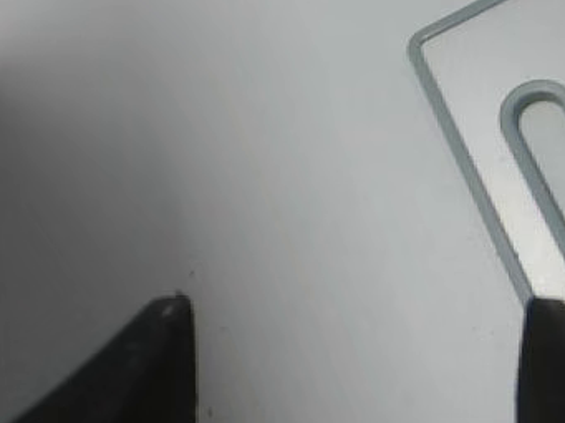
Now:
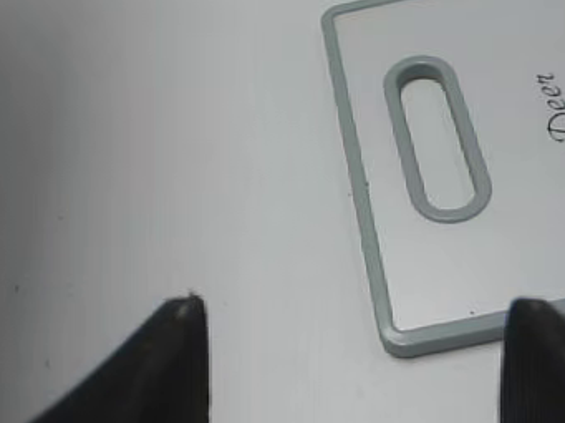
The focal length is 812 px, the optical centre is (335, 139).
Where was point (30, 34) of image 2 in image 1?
[111, 123]
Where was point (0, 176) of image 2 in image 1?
[146, 300]
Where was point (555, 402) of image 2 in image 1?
on the gripper
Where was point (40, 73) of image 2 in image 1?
[139, 172]
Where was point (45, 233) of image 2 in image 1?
[212, 357]
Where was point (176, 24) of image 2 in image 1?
[255, 82]
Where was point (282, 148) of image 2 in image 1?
[413, 221]
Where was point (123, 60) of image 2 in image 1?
[216, 139]
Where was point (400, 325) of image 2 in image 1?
out of view
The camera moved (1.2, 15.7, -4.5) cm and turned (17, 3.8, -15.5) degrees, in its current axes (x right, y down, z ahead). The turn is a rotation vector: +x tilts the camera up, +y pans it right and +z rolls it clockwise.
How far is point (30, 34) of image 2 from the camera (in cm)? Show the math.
Same point in image 1: (111, 123)
Lens distortion: small
Corrected for the turn = (111, 123) rotated by (-17, -3.8, 15.5) degrees = (25, 298)
Shift in y = 298 - 34 = 264 px
Pixels from centre = 298 - 139 = 159 px
Depth = (focal length * move down - pixels from centre * move ahead) / shift = (812 * 15.7 - 159 * (-4.5)) / 264 = (12748.4 - (-715.5)) / 264 = 13463.9 / 264 = 51.0 cm
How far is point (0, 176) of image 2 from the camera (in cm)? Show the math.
Same point in image 1: (146, 300)
Lens distortion: small
Corrected for the turn = (146, 300) rotated by (-17, -3.8, 15.5) degrees = (-10, 503)
Shift in y = 503 - 176 = 327 px
Pixels from centre = 503 - 139 = 364 px
Depth = (focal length * move down - pixels from centre * move ahead) / shift = (812 * 15.7 - 364 * (-4.5)) / 327 = (12748.4 - (-1638)) / 327 = 14386.4 / 327 = 44.0 cm
